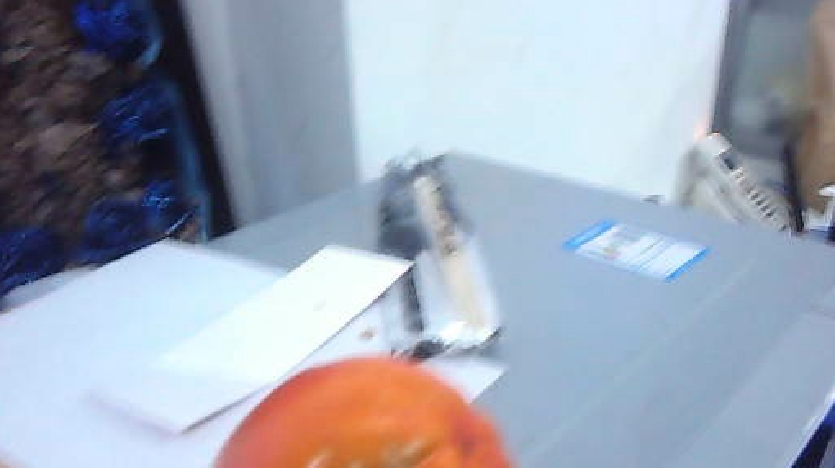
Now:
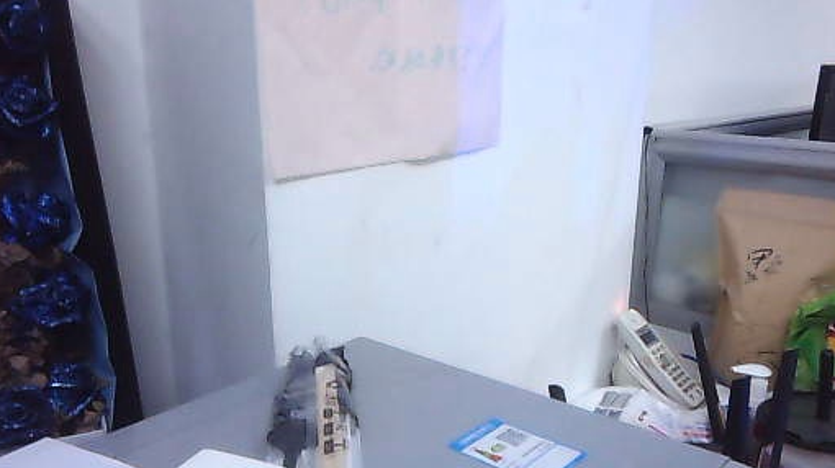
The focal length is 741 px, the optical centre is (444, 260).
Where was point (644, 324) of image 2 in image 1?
[727, 148]
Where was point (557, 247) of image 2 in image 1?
[640, 65]
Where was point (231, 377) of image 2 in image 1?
[315, 199]
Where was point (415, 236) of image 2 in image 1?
[496, 49]
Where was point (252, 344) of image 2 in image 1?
[336, 164]
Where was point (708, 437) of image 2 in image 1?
hidden
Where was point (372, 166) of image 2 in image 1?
out of view
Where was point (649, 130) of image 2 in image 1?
out of view
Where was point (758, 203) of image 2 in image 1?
out of view
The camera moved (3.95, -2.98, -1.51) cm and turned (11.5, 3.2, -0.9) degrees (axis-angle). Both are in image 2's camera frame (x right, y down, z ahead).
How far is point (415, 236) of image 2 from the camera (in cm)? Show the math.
In image 1: (496, 49)
Lens distortion: small
Corrected for the turn = (496, 49) rotated by (-11.5, -3.2, 0.9) degrees = (455, 204)
Parallax in x = 455 - 415 = 40 px
Pixels from centre = 455 - 444 = 11 px
Depth = (focal length × move right - pixels from centre × move ahead) / parallax = (741 × 3.95 - 11 × (-1.51)) / 40 = (2926.95 - (-16.61)) / 40 = 2943.56 / 40 = 73.6 cm
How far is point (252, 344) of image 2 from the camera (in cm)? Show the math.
In image 1: (336, 164)
Lens distortion: small
Corrected for the turn = (336, 164) rotated by (-11.5, -3.2, 0.9) degrees = (294, 311)
Parallax in x = 294 - 252 = 42 px
Pixels from centre = 294 - 444 = -150 px
Depth = (focal length × move right - pixels from centre × move ahead) / parallax = (741 × 3.95 - (-150) × (-1.51)) / 42 = (2926.95 - 226.5) / 42 = 2700.45 / 42 = 64.3 cm
